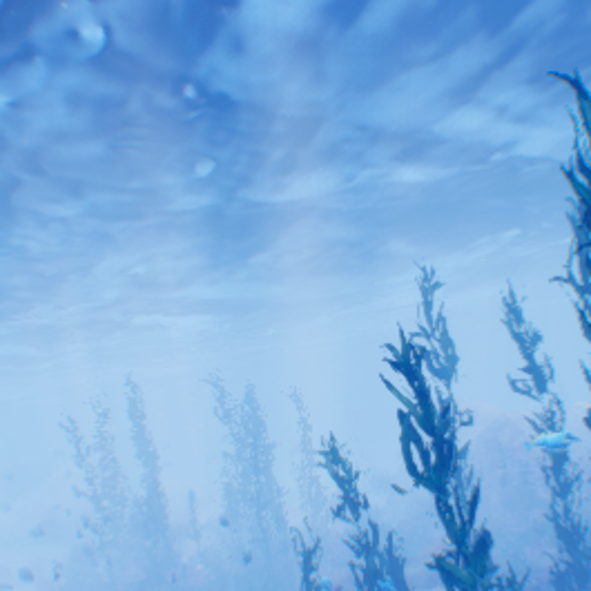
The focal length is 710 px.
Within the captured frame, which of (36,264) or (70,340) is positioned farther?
(70,340)

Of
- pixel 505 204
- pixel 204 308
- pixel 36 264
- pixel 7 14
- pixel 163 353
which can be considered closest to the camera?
pixel 7 14

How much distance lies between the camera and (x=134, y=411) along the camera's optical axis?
30120mm

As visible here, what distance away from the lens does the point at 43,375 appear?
55.7 meters

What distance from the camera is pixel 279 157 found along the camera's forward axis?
18.6 meters

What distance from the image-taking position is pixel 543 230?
111 feet

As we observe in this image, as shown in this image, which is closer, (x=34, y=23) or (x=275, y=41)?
(x=34, y=23)

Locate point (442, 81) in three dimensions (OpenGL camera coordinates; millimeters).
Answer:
(3258, 4519, -15665)

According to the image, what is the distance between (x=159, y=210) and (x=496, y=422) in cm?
1594

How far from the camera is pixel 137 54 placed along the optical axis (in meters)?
12.8

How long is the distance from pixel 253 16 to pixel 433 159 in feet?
31.8

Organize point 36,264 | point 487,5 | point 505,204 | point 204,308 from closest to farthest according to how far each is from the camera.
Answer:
point 487,5 → point 36,264 → point 505,204 → point 204,308

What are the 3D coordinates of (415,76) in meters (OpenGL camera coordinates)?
(2.60, 4.47, -15.26)

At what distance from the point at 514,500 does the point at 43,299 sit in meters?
20.1

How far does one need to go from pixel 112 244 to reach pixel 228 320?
20.9 metres

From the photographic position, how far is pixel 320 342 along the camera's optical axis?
69376 mm

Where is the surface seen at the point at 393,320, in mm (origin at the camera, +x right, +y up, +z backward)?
(8790, -2370, -61421)

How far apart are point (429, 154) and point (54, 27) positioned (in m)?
11.3

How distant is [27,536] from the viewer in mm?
45682

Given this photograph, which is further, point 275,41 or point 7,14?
point 275,41

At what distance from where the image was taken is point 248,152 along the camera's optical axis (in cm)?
1795

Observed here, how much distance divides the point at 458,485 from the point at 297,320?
124ft

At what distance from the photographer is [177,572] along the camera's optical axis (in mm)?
25722
